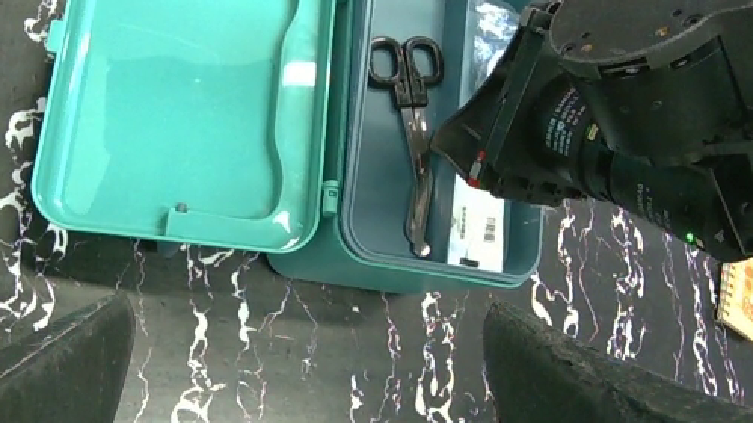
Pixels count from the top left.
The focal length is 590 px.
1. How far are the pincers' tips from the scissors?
0.272 metres
